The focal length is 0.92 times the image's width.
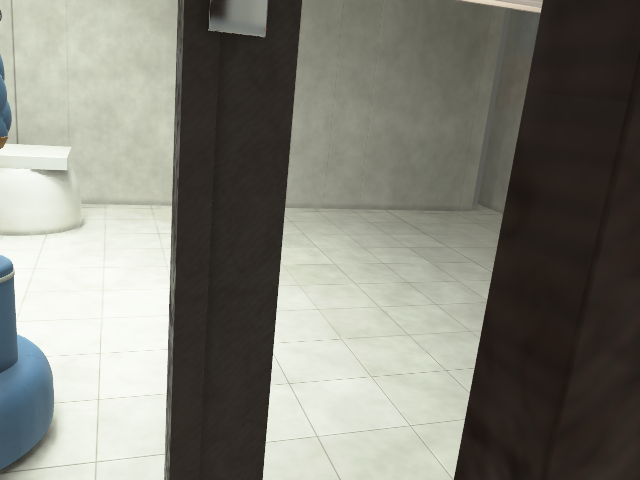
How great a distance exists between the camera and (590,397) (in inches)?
7.94

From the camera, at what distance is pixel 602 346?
0.196 meters

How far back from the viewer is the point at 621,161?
0.176 meters

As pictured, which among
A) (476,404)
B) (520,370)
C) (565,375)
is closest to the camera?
(565,375)

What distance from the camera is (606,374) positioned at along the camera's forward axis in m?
0.201

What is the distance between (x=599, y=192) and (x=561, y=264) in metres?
0.028

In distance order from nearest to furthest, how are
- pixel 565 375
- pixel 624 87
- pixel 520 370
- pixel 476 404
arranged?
pixel 624 87
pixel 565 375
pixel 520 370
pixel 476 404

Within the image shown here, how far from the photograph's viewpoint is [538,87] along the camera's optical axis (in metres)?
0.209

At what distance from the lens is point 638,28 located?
16.9 centimetres

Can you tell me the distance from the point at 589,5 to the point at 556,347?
11.1 cm

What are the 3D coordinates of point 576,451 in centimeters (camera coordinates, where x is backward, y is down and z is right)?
(-20.7, 7.4, 9.0)

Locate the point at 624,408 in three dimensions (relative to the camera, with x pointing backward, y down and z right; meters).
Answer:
(-0.209, 0.059, 0.107)

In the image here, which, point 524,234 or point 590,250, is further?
point 524,234

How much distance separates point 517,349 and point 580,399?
1.09 inches

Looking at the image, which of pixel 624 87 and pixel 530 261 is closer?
pixel 624 87

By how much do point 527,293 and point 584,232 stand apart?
35mm

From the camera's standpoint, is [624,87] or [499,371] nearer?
[624,87]

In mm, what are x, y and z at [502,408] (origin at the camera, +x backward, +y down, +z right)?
(-228, 65, 70)

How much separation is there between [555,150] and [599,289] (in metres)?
0.048

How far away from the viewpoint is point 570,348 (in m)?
0.194

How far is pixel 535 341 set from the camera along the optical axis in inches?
8.28

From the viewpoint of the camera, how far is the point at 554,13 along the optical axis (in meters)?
0.201

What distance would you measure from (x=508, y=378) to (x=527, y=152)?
85mm
